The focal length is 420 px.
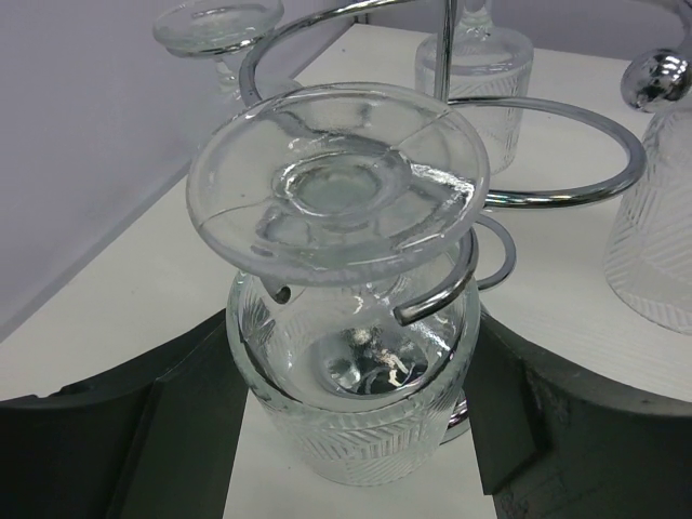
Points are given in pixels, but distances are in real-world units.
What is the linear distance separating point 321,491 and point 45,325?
29.3 cm

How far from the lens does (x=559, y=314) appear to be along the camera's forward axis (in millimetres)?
340

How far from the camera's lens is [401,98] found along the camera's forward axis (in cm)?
10.3

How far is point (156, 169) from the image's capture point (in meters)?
0.51

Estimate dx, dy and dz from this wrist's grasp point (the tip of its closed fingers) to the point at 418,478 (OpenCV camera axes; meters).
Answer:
(0.043, 0.123, 0.124)

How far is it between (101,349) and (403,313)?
345 millimetres

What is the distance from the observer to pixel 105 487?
0.216 ft

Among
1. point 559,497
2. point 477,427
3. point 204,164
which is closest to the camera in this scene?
point 559,497

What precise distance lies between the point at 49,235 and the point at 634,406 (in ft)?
1.63

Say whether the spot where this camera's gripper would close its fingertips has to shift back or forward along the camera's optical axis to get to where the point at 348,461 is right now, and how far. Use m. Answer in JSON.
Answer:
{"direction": "back", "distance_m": 0.030}

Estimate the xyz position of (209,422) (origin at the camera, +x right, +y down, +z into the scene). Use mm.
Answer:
(-35, 40, 104)

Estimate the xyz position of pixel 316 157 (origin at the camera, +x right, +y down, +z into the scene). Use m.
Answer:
(-0.008, -0.023, 0.096)

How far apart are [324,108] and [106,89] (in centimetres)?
41.8

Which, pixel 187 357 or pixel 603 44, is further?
pixel 603 44

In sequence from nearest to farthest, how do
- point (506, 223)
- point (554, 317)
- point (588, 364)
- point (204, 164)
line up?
point (204, 164) < point (588, 364) < point (554, 317) < point (506, 223)

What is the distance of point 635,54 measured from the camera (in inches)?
23.61

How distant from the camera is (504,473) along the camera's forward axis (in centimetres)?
9.8

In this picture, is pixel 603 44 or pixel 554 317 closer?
pixel 554 317

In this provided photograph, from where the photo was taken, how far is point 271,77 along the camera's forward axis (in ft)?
2.04

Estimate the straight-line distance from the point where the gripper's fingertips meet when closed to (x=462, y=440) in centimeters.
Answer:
18.6

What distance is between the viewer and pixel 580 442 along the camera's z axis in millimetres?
64

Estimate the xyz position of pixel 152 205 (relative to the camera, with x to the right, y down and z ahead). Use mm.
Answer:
(-222, -61, 470)

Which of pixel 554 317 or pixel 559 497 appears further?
pixel 554 317

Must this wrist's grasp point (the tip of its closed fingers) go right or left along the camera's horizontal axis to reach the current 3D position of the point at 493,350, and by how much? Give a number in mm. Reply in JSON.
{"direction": "right", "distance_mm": 34}

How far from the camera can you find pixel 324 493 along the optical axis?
0.27 meters

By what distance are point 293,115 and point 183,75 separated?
46.8 cm

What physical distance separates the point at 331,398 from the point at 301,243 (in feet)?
0.14
